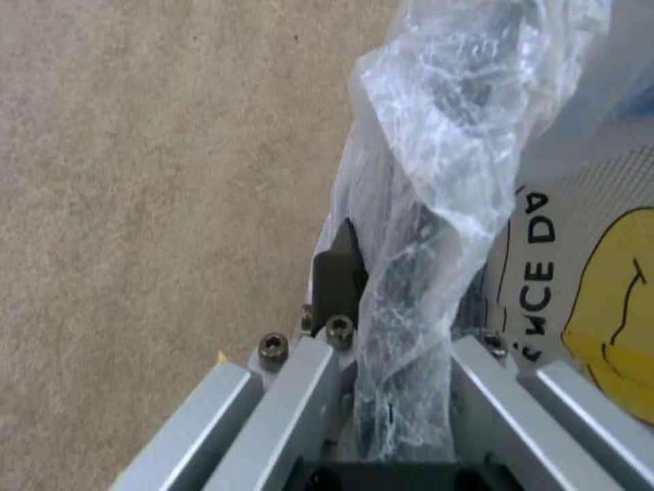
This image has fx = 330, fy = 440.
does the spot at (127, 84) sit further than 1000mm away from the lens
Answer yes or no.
No

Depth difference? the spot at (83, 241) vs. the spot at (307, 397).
333mm

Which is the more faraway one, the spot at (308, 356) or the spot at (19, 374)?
The spot at (19, 374)

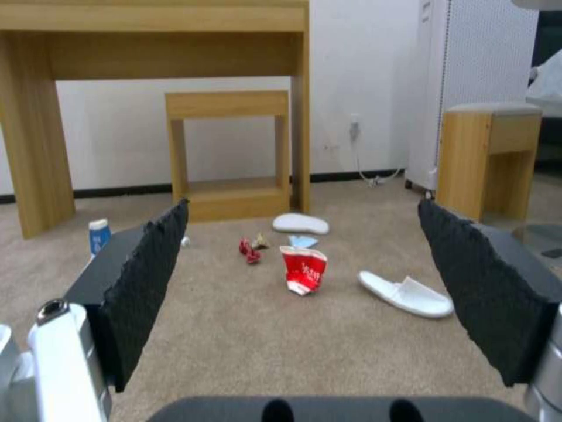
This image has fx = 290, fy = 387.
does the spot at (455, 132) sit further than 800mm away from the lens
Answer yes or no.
Yes

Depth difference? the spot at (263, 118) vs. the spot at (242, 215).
554mm

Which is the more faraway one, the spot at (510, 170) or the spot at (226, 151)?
The spot at (226, 151)

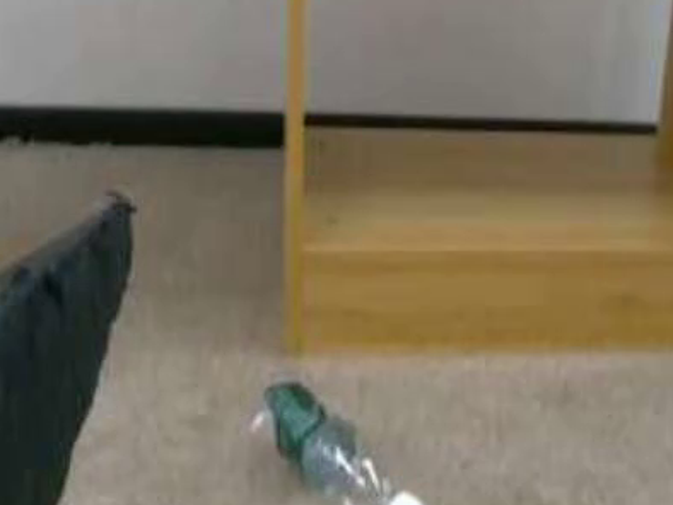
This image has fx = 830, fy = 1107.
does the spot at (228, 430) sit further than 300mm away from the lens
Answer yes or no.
Yes

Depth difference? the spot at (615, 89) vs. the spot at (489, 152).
333mm

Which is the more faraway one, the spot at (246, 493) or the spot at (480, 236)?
The spot at (480, 236)

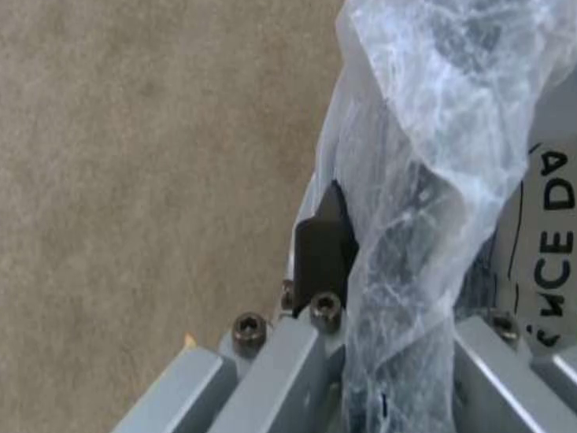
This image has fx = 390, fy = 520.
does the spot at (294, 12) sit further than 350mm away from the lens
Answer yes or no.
Yes

